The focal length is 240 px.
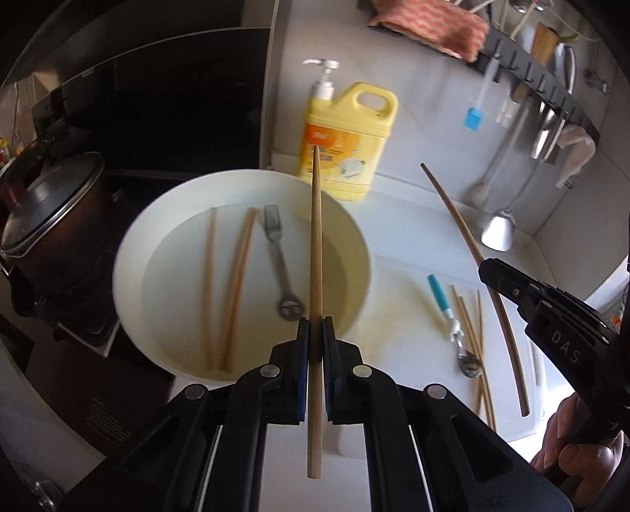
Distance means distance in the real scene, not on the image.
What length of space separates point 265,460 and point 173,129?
0.524 m

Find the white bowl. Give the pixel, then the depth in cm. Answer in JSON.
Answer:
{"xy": [130, 252], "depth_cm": 22.5}

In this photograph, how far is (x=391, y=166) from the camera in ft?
1.487

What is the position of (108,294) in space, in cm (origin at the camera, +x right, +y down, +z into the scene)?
(-25.3, 3.8, 21.4)

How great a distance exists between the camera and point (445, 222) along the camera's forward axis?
0.471m

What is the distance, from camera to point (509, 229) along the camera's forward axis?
41.0 centimetres

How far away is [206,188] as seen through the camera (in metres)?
0.315

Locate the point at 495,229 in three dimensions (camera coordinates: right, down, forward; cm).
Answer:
(39.6, -7.4, 41.8)

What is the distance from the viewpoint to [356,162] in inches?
14.68

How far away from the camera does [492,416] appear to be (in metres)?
0.211

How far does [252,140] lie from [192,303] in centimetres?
28.4

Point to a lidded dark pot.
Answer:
(47, 205)

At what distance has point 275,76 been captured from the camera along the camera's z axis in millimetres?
315

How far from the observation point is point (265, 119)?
0.346 m

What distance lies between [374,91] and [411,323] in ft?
1.114

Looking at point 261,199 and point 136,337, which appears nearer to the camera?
point 136,337

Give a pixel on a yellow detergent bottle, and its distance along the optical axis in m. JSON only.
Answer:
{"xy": [347, 130], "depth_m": 0.327}

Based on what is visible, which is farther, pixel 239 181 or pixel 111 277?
pixel 239 181

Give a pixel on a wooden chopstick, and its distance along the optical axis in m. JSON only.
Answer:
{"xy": [316, 236], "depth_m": 0.155}

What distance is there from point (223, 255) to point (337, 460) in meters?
0.276

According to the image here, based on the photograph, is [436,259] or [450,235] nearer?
[436,259]

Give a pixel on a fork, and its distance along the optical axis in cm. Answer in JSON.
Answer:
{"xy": [278, 260], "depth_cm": 30.3}
